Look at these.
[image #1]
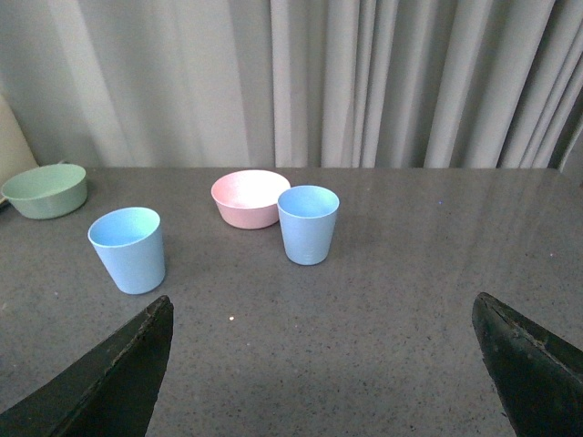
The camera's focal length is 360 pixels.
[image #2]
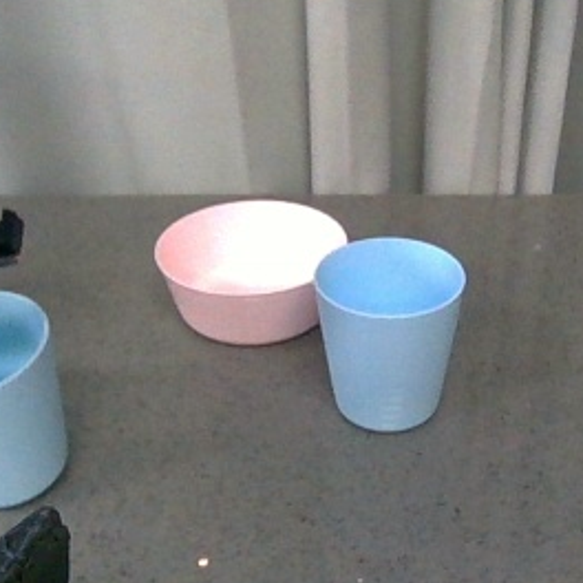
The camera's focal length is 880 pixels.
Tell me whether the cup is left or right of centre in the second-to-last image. left
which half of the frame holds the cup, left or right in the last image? right
